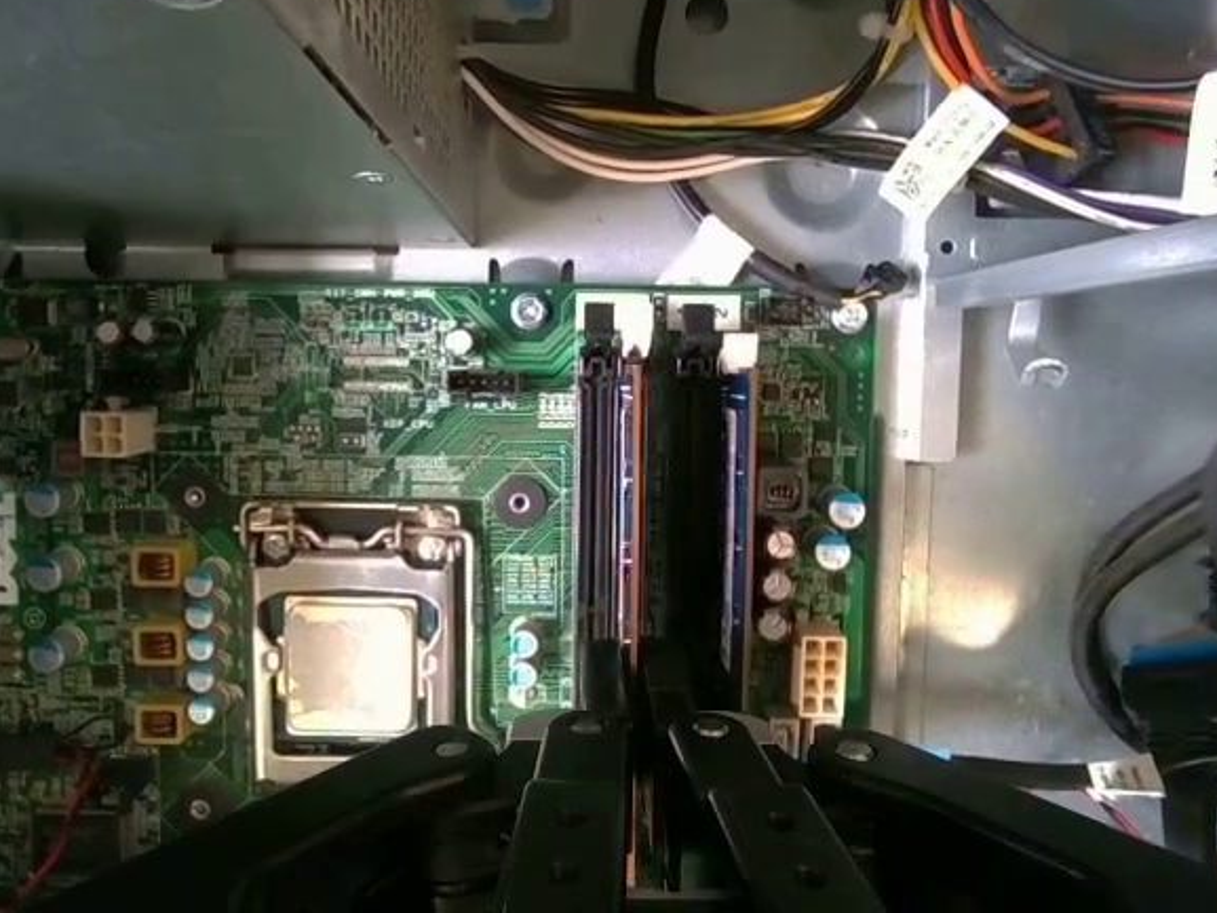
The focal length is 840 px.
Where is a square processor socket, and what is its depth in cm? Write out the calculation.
Position in the image: (346, 682)
Opposite edges: (348, 597), (348, 736)
Apparent size = 736 − 597 = 139 px
Actual size ≈ 3.3 cm
Distance = focal length × actual size ÷ apparent size = 840 × 3.3 ÷ 139 = 19.9 cm
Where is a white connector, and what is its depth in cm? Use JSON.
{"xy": [108, 433], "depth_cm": 17.9}
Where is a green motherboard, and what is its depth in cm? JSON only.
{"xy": [224, 534], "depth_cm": 19.2}
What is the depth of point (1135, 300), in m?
0.205
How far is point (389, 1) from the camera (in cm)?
10.4
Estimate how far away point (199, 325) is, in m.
0.190
